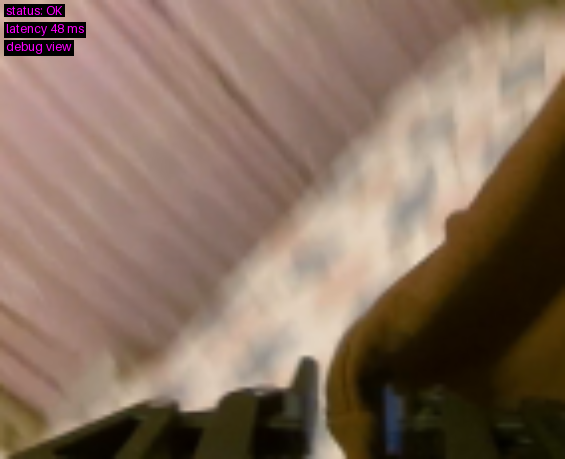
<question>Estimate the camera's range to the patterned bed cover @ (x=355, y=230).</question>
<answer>3.4 ft, roughly.</answer>
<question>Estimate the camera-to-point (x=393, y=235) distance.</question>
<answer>About 3.0 ft.</answer>
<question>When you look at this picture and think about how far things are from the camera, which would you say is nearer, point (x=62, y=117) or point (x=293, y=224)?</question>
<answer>The nearer one is point (x=293, y=224).</answer>
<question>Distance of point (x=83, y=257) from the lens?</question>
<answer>Point (x=83, y=257) sits about 5.2 ft away.</answer>
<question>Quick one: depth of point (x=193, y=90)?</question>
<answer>I'd estimate 5.1 ft.</answer>
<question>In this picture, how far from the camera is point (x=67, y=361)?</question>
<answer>5.5 ft, roughly.</answer>
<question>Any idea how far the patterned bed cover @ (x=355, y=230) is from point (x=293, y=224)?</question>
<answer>Roughly 0.8 ft.</answer>
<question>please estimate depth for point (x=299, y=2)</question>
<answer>That's 5.3 ft.</answer>
